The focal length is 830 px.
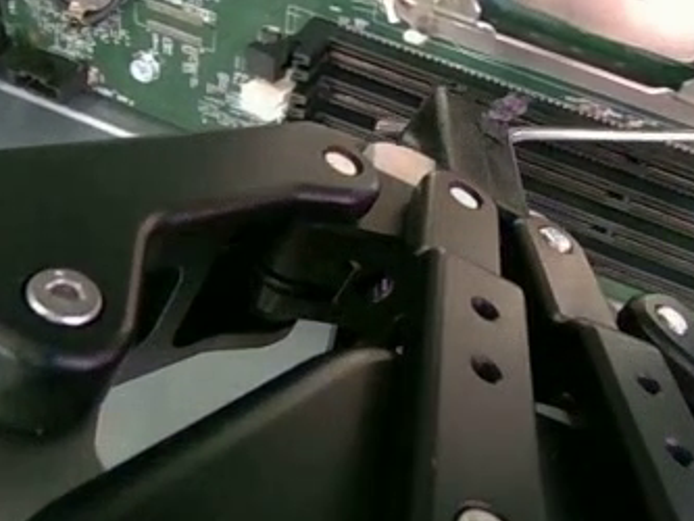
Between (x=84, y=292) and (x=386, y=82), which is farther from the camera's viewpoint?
(x=386, y=82)

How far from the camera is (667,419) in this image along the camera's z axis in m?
0.088

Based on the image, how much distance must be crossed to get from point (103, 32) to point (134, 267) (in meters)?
0.144

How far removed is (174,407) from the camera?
0.557 ft

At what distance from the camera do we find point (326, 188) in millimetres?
105

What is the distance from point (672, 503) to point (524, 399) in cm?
1.6

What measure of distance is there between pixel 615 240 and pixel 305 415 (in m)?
0.125

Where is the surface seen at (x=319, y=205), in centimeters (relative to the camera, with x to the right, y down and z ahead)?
(-0.3, -0.7, 10.4)

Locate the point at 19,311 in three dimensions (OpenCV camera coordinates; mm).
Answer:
(-27, 4, 70)

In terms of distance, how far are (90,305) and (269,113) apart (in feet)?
0.356

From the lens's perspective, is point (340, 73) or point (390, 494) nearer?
point (390, 494)

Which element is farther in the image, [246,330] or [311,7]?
[311,7]

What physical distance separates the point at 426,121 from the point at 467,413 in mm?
79

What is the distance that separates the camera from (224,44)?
19.2 cm

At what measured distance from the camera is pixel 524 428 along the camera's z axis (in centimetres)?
7.7

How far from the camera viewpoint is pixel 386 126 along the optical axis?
0.180 m

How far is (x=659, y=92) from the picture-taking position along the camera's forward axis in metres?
0.152

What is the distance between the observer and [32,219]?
0.259 ft

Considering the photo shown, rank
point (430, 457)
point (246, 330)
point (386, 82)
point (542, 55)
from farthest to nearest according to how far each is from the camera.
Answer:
point (386, 82) → point (542, 55) → point (246, 330) → point (430, 457)

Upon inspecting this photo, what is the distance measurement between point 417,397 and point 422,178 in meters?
0.055

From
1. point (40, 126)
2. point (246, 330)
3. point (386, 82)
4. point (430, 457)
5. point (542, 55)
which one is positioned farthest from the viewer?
point (40, 126)

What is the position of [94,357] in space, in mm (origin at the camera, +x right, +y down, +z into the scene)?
(-21, 8, 70)

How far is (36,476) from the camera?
0.228 feet
